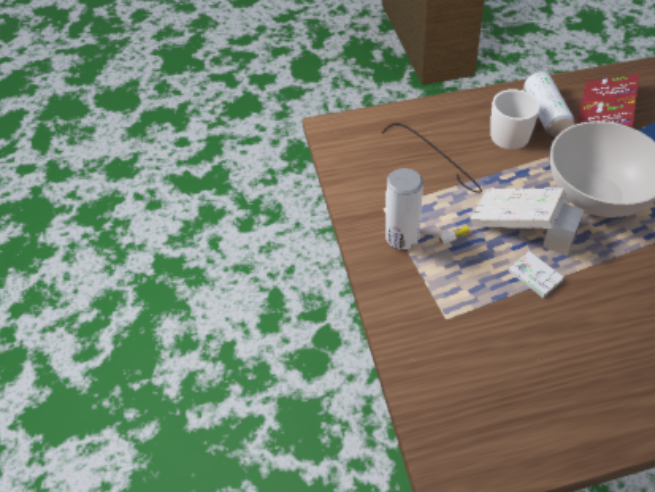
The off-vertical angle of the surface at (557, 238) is 0°.
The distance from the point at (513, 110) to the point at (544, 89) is 7.2 cm.
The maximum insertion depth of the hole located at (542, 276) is 0.4 cm.
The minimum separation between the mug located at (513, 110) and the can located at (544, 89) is 2.0 cm.
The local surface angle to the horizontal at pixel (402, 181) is 2°.
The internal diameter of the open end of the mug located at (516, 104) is 7.4 cm.
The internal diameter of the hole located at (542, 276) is 2.2 cm.
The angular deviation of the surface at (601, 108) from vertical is 65°.
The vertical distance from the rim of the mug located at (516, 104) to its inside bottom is 7.1 cm.
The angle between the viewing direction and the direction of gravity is 39°.
